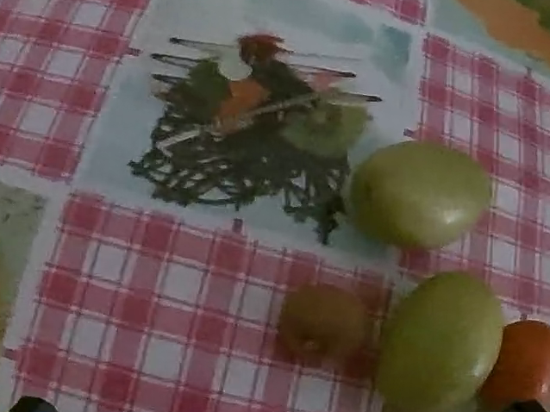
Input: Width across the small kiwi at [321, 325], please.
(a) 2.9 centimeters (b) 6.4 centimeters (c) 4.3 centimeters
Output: a
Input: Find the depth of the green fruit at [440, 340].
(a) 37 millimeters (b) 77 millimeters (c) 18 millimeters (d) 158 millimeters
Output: d
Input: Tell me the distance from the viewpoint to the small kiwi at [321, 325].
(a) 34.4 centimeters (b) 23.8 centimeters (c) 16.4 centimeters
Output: c
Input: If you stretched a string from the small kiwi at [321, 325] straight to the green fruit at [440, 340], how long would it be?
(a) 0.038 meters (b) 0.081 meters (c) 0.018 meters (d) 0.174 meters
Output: a
